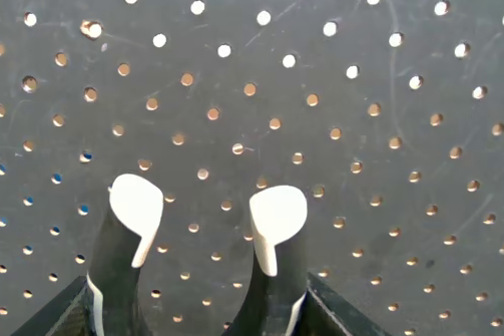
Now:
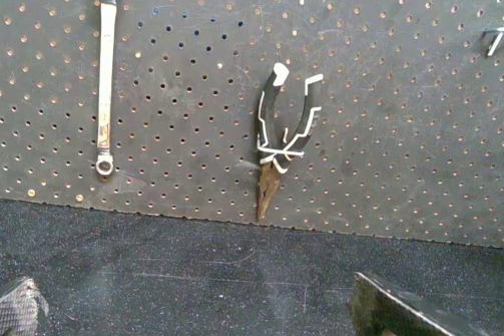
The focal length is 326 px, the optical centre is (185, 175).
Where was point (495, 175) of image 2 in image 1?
out of view
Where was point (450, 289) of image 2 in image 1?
out of view
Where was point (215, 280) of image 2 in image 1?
out of view
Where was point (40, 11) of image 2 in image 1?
out of view
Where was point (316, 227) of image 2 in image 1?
out of view
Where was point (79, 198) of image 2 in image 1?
out of view
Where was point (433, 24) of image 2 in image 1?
[461, 274]
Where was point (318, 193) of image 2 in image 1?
out of view
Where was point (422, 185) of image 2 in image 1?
out of view
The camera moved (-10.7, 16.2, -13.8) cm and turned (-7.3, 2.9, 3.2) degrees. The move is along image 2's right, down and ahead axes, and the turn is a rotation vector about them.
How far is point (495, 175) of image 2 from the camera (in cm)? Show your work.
Same point in image 1: out of view, so can't triangulate
Depth: about 36.4 cm
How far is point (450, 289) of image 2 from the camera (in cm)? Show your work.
Same point in image 1: out of view, so can't triangulate
Depth: about 33.2 cm
